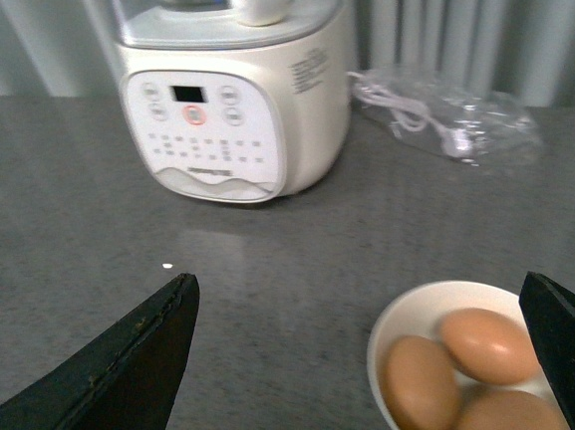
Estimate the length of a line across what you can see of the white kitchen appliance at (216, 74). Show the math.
Physical size ≈ 20.7 cm
Endpoints: (121, 80), (345, 67)
Apparent size = √((345 − 121)² + (80 − 67)²) = 224 px
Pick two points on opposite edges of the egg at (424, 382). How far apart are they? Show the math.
Physical size ≈ 4.0 cm
Endpoints: (382, 382), (455, 382)
Apparent size = 455 − 382 = 73 px
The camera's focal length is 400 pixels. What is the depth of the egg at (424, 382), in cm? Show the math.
Distance from the camera = focal length × physical size / apparent size = 400 × 4.0 / 73 = 21.9 cm
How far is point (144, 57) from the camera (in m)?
0.328
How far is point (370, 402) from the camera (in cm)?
24.7
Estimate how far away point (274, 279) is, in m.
0.336
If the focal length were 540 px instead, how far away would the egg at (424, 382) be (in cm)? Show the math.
Distance from the camera = focal length × physical size / apparent size = 540 × 4.0 / 73 = 29.6 cm
